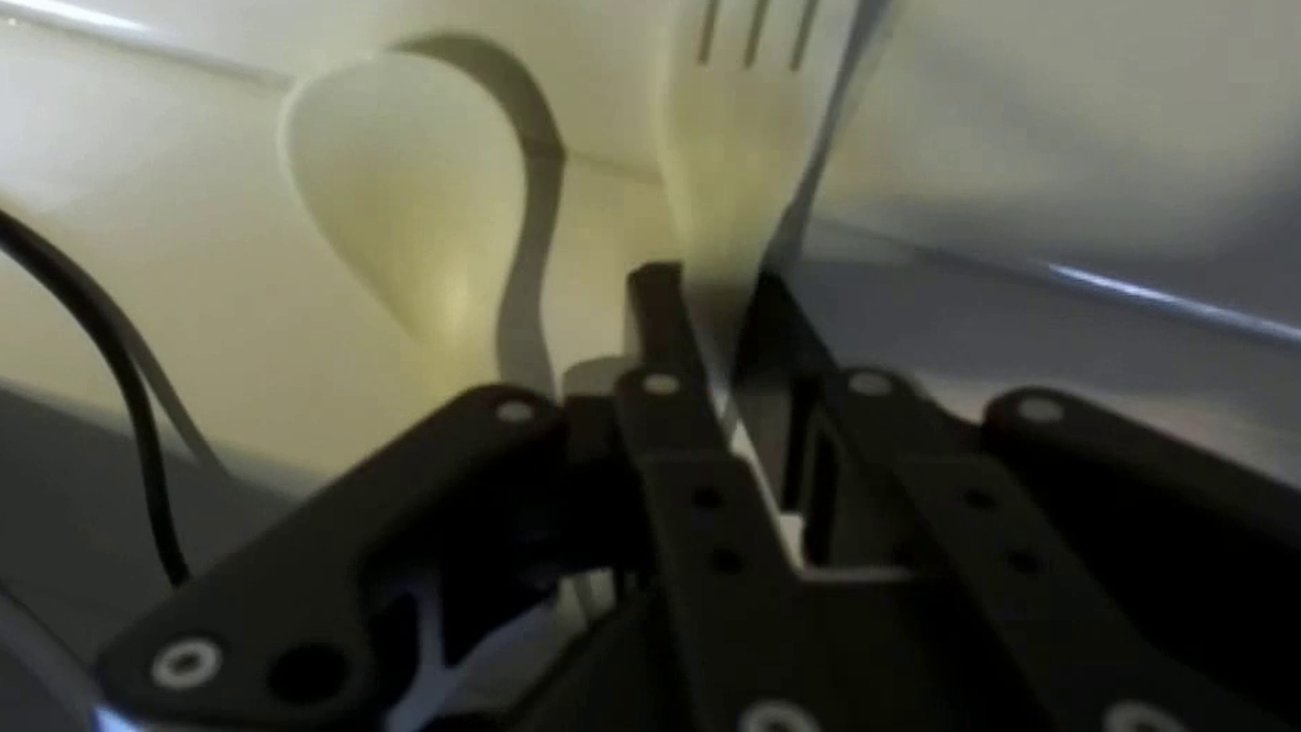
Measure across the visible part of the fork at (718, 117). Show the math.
True size ≈ 2.4 cm
Endpoints: (659, 102), (818, 144)
Size in pixels = √((818 - 659)² + (144 - 102)²) = 164 px
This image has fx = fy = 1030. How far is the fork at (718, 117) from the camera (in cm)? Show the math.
Distance = focal length · true size / size in pixels = 1030 · 2.4 / 164 = 15.1 cm
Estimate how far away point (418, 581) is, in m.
0.099
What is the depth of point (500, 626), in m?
0.120
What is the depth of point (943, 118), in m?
0.147
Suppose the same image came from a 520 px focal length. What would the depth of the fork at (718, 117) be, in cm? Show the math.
Distance = focal length · true size / size in pixels = 520 · 2.4 / 164 = 7.6 cm
